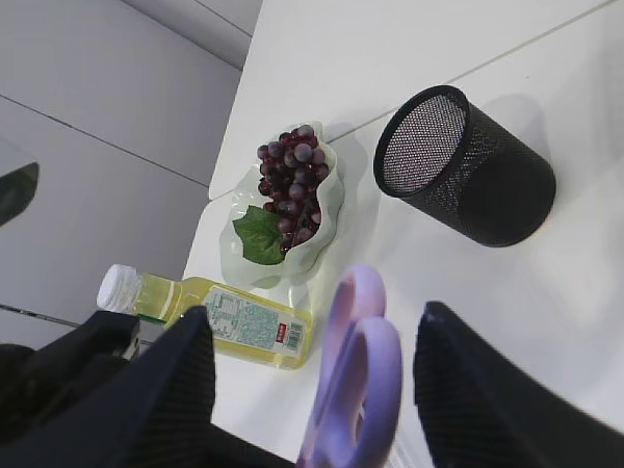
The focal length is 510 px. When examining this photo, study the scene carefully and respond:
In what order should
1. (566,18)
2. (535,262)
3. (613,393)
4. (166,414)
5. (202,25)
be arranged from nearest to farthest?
1. (166,414)
2. (613,393)
3. (535,262)
4. (566,18)
5. (202,25)

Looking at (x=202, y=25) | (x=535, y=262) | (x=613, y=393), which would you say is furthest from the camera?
(x=202, y=25)

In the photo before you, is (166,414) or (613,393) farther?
(613,393)

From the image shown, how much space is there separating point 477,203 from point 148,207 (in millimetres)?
1018

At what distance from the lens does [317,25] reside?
2.654 ft

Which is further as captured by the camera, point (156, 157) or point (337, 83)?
point (156, 157)

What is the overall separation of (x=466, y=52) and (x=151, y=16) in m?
1.090

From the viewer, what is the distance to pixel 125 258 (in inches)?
46.09

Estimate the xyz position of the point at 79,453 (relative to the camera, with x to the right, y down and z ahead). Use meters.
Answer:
(-0.029, 0.028, 0.066)

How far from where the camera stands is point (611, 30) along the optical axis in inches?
14.58

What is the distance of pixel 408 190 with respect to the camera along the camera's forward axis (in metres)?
0.375

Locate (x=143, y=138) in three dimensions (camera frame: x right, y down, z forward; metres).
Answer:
(-0.412, -0.232, 1.244)

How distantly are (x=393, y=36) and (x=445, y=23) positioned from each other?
0.089m

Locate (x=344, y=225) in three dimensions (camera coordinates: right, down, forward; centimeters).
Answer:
(3.6, -1.0, 55.3)

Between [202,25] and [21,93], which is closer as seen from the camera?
[21,93]

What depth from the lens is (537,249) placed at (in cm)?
35.9

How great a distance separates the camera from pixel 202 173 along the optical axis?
52.34 inches

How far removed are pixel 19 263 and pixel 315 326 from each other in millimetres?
781

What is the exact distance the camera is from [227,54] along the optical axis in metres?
1.453

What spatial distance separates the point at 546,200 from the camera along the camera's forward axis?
35.7 centimetres

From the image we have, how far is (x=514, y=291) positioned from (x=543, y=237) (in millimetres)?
43

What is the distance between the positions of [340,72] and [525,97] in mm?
326

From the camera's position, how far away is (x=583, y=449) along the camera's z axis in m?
0.065
